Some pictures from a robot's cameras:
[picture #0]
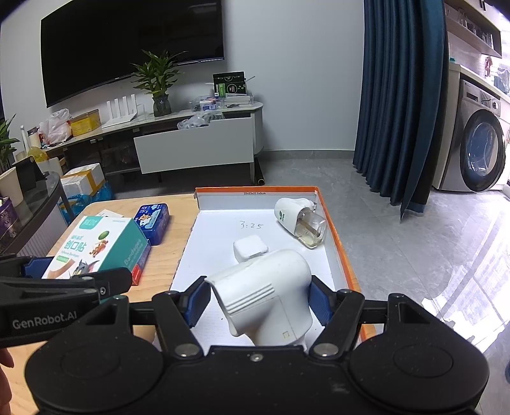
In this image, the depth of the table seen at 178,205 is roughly 47.7 centimetres.
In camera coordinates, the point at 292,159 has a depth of 165.6 centimetres.
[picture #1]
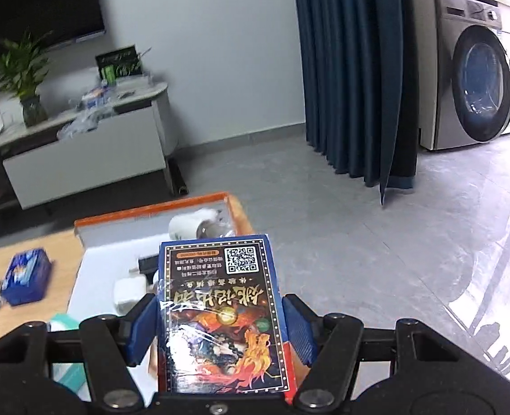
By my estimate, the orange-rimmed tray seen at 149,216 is 44.4 centimetres from the camera.
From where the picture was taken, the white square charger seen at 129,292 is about 32.4 centimetres away.
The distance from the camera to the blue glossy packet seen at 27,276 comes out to 35.4 centimetres.
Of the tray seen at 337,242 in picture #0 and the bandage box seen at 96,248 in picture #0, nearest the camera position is the bandage box.
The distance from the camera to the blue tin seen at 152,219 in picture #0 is 38.4 centimetres.
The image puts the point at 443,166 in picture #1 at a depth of 140.1 centimetres.
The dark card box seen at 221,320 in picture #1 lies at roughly 12.2 centimetres from the camera.
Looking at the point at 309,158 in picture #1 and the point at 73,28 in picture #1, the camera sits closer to the point at 73,28 in picture #1.
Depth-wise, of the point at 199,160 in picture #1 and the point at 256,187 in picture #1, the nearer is the point at 256,187 in picture #1.
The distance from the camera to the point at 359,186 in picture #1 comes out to 130.3 centimetres.
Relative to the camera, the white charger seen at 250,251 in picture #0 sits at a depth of 31.5 centimetres.
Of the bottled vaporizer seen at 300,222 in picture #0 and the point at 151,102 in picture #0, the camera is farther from the point at 151,102 in picture #0.
